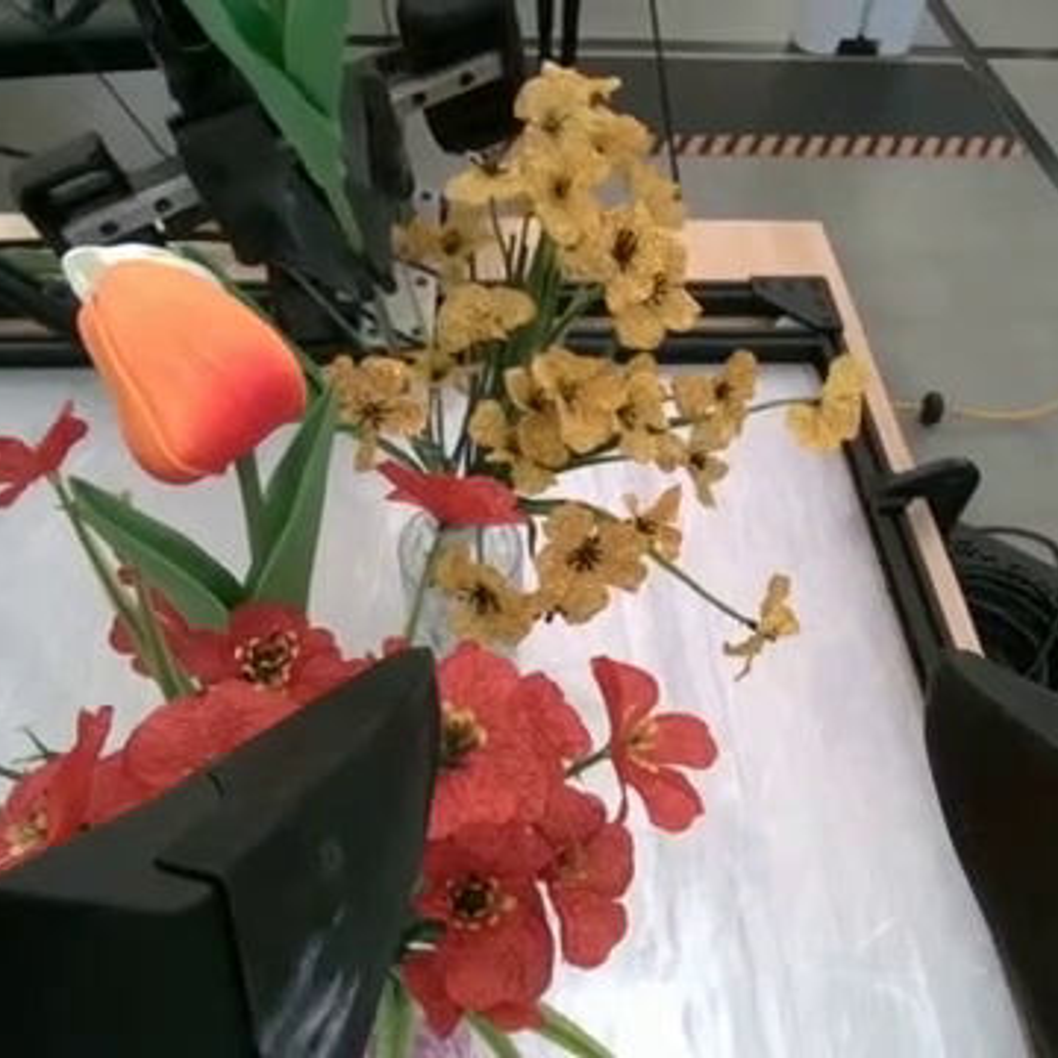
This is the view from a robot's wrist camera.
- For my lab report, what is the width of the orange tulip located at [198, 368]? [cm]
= 3.0
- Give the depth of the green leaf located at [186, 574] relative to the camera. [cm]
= 20.7
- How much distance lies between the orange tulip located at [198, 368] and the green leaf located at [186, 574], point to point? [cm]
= 5.3
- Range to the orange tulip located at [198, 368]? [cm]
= 17.6
